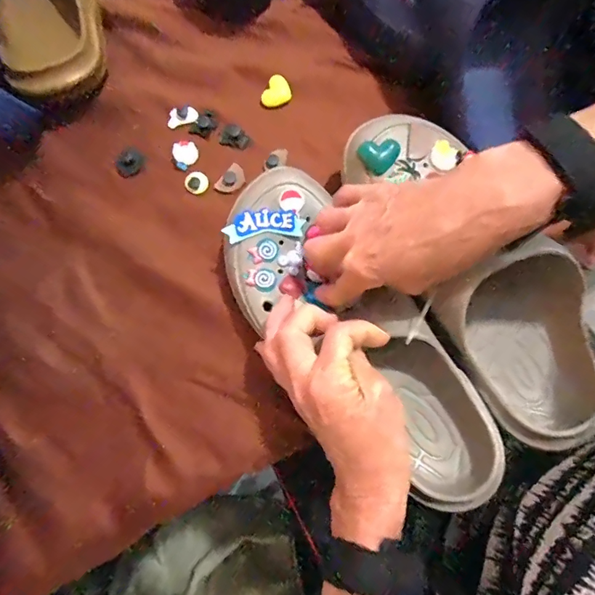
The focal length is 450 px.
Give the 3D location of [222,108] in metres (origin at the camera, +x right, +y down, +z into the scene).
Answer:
(-0.073, -0.185, 0.437)

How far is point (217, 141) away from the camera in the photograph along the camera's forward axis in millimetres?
429

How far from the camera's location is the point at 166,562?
0.78 m

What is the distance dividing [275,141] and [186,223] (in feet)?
0.39

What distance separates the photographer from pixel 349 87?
449 mm

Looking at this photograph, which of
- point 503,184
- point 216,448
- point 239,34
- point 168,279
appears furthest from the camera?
point 239,34

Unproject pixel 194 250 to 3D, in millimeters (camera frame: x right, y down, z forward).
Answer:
(-96, -43, 415)

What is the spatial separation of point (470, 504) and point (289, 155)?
0.34 meters

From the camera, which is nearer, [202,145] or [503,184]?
[503,184]

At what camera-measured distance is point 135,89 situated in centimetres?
43.5

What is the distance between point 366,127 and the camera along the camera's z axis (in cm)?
37.0

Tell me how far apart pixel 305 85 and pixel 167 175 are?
167 mm

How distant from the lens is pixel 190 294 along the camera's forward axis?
0.41 metres

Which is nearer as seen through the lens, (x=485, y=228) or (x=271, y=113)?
(x=485, y=228)

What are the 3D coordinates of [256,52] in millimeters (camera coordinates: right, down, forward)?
(-42, -249, 453)

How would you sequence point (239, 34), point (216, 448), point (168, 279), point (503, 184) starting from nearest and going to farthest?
point (503, 184) < point (216, 448) < point (168, 279) < point (239, 34)

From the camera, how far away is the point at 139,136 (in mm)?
427

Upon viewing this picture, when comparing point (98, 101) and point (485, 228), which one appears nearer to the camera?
point (485, 228)

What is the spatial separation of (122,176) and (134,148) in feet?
0.10

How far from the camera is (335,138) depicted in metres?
0.44

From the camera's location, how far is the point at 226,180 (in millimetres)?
415

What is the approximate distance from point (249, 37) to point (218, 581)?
75.6cm

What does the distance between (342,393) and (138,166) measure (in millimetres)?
300
